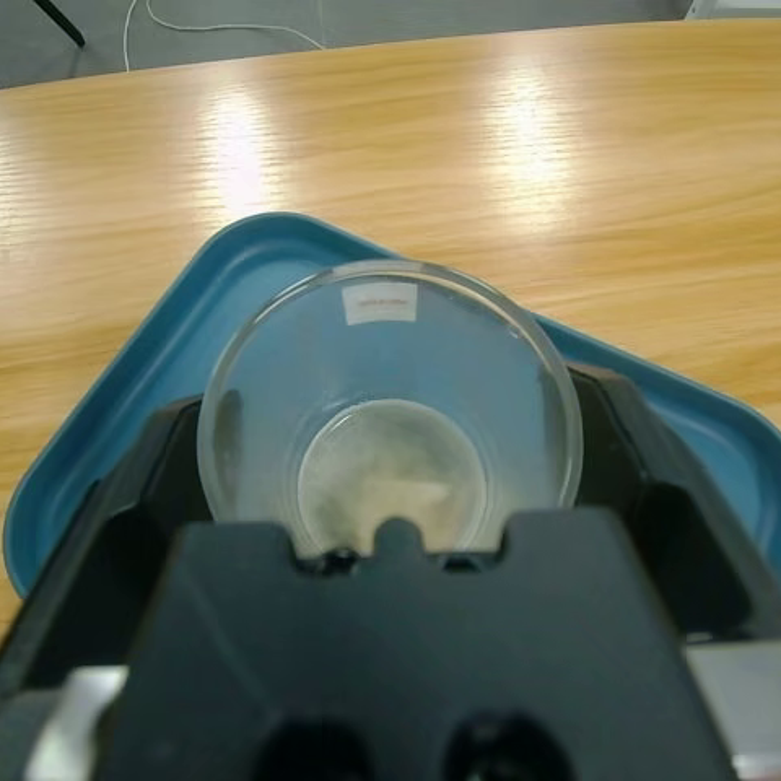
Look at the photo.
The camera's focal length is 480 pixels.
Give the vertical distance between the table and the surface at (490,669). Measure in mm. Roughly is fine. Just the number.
122
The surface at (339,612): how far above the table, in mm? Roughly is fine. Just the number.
118
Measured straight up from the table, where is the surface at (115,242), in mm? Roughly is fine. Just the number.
0
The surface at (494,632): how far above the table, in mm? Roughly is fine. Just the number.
120
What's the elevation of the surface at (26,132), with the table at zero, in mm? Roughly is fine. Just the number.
0
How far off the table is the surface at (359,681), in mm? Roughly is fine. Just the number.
122
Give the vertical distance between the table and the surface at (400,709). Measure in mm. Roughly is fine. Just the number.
124
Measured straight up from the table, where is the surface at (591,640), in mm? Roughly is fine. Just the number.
121
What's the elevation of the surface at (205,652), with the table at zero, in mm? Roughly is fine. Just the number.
120
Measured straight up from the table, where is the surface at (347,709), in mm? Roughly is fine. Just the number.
123
